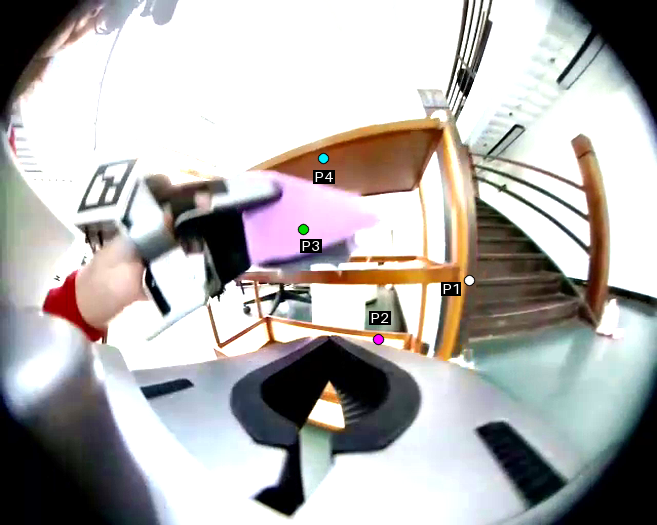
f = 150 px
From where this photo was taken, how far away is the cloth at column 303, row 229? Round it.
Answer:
15 cm.
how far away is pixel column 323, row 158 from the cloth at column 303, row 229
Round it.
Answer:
16 cm.
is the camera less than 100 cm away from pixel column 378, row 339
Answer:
Yep.
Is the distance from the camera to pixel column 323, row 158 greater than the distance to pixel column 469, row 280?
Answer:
Nope.
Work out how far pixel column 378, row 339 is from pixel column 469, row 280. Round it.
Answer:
41 cm.
